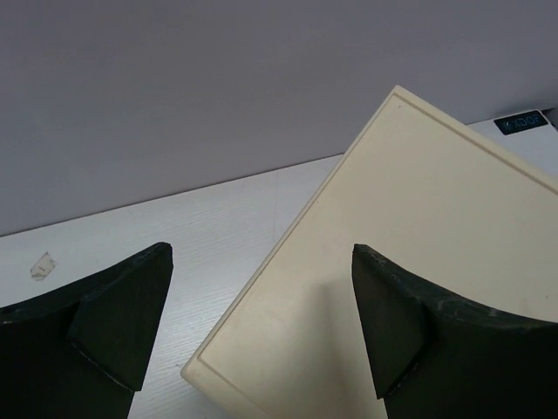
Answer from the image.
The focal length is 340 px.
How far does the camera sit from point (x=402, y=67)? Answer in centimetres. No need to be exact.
38 cm, roughly.
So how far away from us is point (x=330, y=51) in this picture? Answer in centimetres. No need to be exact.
Approximately 32 cm.
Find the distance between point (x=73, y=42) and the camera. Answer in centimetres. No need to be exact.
It's 23 cm away.
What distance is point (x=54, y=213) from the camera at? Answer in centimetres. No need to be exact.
Its depth is about 39 cm.
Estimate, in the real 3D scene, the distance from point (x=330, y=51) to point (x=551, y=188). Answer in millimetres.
211 mm
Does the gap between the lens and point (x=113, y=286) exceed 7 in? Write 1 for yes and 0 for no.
0
